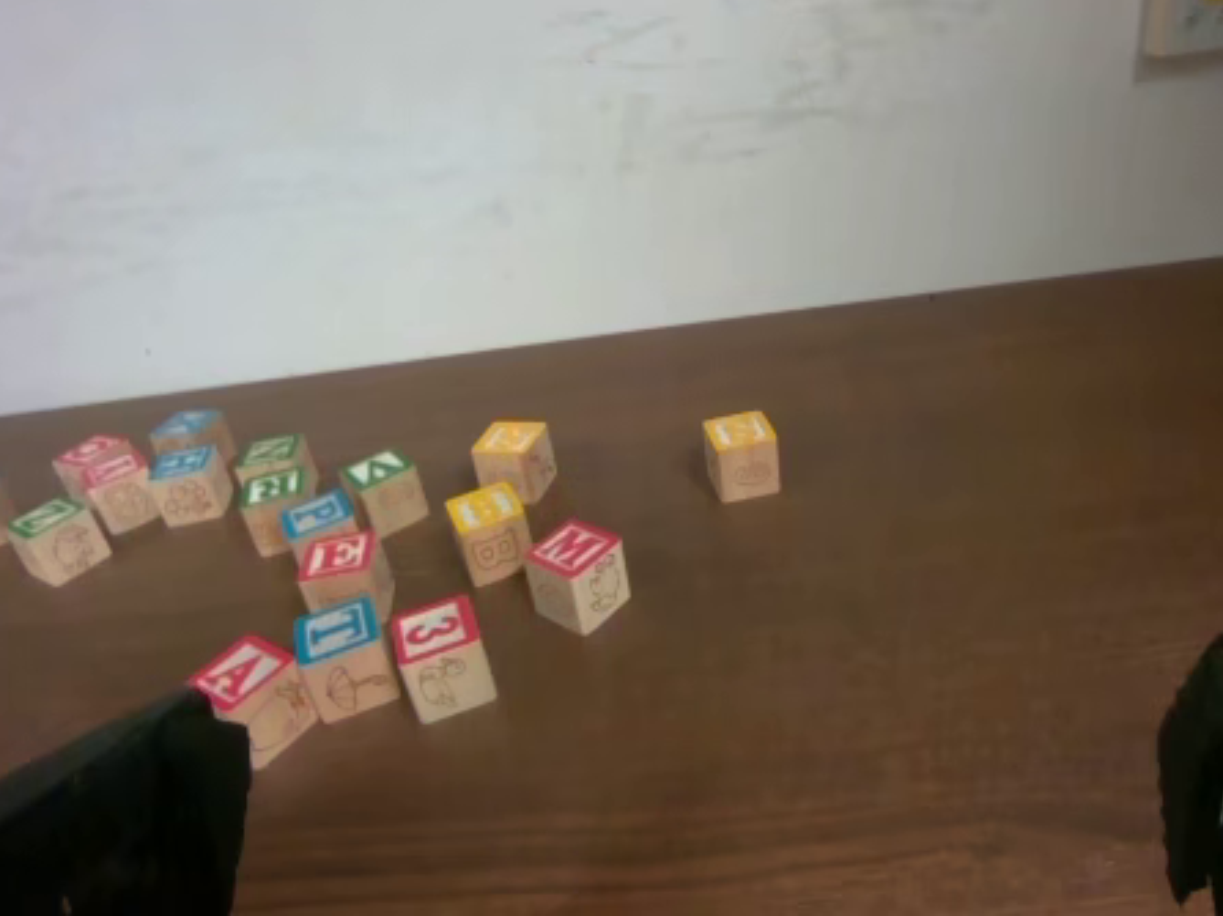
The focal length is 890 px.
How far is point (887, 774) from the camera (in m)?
0.29
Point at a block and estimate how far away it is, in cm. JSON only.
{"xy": [437, 643], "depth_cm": 32.8}
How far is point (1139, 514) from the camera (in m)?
0.39
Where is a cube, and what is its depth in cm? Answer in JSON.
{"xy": [346, 667], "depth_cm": 32.9}
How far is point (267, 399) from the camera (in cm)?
60.7
